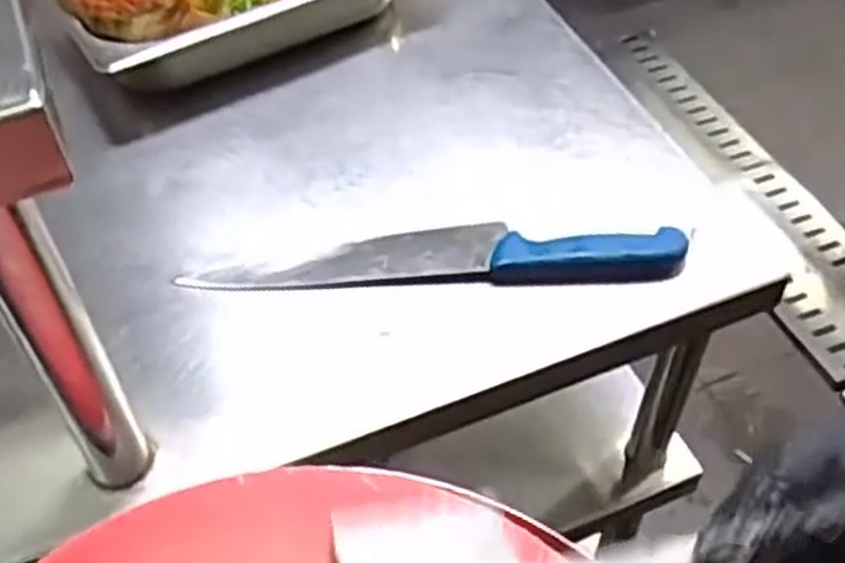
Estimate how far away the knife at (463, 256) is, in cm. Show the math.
Edge pixels: (175, 278), (683, 269)
Physical size parallel to the image plane ≈ 37.4 cm
Apparent size = √((683 − 175)² + (278 − 269)²) = 508 px
Focal length ≈ 920 px
Distance = focal length × physical size / apparent size = 920 × 37.4 / 508 = 67.7 cm
